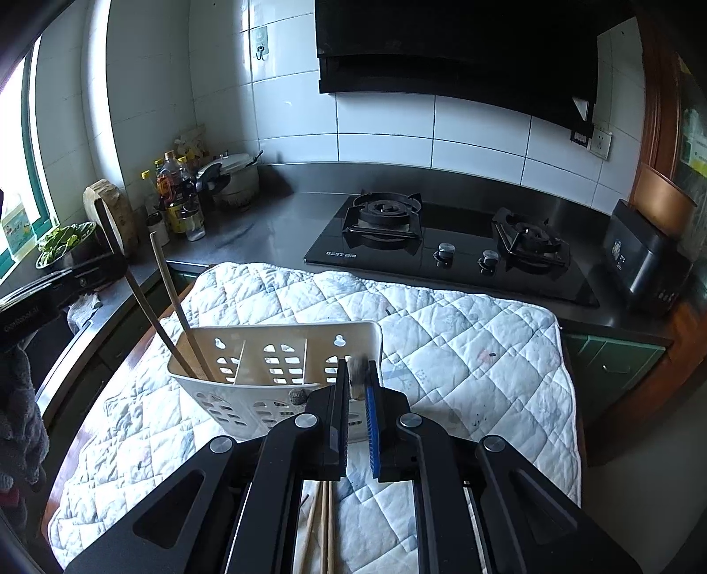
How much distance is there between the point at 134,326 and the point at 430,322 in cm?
76.0

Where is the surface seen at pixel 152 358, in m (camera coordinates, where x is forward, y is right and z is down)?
(0.387, -0.361, 0.104)

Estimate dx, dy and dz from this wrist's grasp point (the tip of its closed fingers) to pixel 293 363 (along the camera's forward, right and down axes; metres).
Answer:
(0.144, -0.063, 0.028)

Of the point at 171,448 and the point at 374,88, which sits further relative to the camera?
the point at 374,88

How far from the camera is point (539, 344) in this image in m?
0.380

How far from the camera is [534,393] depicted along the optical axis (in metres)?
0.317

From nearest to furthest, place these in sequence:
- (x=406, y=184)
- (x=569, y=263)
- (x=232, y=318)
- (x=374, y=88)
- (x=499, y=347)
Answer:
(x=499, y=347) → (x=232, y=318) → (x=569, y=263) → (x=374, y=88) → (x=406, y=184)

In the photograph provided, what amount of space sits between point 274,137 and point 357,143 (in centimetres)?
33.1

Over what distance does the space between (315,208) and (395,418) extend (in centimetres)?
86.2

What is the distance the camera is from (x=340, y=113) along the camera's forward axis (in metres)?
0.781

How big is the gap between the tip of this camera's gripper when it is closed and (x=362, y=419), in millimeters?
154

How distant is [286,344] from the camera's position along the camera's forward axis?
0.260 meters

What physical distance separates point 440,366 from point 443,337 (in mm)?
58

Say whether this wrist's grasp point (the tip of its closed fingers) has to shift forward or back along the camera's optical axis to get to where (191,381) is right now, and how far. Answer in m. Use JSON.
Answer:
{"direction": "forward", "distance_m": 0.070}

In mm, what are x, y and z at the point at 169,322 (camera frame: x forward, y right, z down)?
(435, -350, 42)

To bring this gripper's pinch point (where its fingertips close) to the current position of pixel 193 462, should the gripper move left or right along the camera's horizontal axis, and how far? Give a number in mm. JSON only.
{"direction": "left", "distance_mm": 45}

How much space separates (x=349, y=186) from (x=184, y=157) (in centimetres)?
62.3

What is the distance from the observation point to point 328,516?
0.220 m

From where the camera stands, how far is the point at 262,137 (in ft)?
2.939

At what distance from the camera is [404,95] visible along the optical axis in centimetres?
68.8

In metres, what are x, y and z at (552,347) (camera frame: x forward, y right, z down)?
(0.371, 0.344, 0.080)

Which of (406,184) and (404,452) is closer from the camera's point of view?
(404,452)

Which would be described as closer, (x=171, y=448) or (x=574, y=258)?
(x=171, y=448)

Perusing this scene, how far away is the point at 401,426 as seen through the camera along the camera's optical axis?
0.255 feet

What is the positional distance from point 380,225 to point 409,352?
42.0 cm

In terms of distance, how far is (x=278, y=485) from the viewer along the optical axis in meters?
0.053

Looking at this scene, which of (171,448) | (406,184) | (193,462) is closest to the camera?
(193,462)
